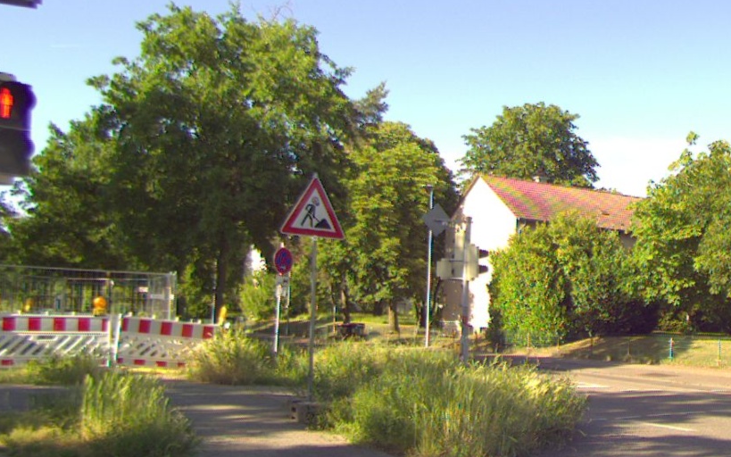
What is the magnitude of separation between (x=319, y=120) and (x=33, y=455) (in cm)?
1977

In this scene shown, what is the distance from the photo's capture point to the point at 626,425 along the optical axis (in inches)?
453

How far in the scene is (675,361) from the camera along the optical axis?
2710 cm

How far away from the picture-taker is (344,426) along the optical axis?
9.92 m

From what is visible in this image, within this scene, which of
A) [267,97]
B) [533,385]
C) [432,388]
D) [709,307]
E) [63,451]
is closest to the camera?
[63,451]

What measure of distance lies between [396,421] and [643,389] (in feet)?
30.6

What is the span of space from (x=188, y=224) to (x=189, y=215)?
1.44m

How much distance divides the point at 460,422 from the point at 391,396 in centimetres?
95

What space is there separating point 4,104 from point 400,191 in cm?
5303

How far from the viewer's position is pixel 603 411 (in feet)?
43.0

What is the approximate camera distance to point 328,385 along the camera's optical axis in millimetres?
10991

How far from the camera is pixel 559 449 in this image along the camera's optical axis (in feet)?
31.1

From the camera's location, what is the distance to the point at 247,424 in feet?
33.1

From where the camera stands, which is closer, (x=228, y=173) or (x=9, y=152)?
(x=9, y=152)

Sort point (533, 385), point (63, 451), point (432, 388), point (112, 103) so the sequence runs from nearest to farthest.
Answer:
1. point (63, 451)
2. point (432, 388)
3. point (533, 385)
4. point (112, 103)

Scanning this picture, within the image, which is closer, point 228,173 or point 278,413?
point 278,413

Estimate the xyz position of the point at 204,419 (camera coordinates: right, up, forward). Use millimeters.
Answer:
(-1746, -2072, 10359)

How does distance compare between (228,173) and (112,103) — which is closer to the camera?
(112,103)

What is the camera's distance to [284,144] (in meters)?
28.6

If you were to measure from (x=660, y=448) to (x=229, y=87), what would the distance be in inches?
875

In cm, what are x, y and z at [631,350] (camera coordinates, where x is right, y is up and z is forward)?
(1008, -443, 3232)

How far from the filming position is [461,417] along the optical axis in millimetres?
9100

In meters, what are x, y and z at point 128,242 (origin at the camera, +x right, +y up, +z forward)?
(-6.95, -0.49, 29.04)
